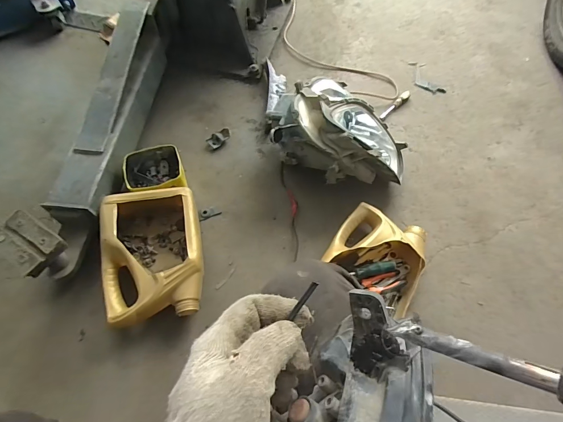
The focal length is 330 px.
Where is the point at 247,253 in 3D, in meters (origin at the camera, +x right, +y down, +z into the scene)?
(-0.086, 0.106, 0.826)

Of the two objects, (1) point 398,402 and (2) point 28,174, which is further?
(2) point 28,174

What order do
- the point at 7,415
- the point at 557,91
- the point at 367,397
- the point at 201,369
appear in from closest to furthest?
1. the point at 201,369
2. the point at 367,397
3. the point at 7,415
4. the point at 557,91

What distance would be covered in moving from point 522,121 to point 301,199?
81.8 cm

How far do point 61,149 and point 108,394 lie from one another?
0.694 metres

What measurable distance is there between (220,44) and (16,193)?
765 mm

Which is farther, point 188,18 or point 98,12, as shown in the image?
point 98,12

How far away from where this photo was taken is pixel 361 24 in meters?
1.309

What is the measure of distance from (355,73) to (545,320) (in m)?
0.905

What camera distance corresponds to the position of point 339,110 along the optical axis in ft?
2.642

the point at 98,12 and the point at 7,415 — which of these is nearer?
the point at 7,415

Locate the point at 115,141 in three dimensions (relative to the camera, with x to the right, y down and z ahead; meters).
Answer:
(-0.402, -0.167, 0.807)

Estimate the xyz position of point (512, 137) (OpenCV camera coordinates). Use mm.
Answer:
(741, -234, 1059)

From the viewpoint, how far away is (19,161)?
100.2 cm

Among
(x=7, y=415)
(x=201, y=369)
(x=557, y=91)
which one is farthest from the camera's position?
(x=557, y=91)

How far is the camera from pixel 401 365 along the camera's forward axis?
0.229 metres

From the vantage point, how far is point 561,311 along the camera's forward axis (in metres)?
0.792

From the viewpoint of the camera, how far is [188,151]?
37.03 inches

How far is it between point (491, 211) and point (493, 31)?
913 millimetres

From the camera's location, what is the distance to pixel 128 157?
0.813 meters

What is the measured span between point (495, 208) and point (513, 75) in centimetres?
61.8

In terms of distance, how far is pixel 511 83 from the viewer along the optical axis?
119.3cm

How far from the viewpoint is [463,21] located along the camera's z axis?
1.394 metres
